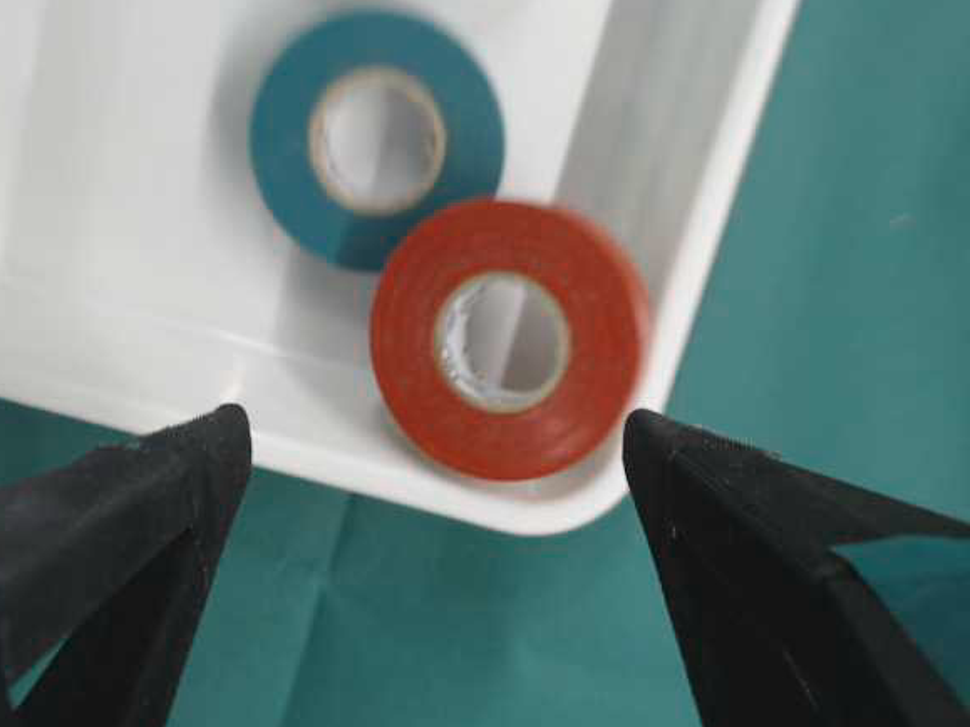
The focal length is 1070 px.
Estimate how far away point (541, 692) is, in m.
0.350
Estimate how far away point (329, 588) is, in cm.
34.4
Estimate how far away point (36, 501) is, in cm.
11.6
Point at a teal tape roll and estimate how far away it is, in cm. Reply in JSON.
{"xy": [402, 49], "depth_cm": 28.6}
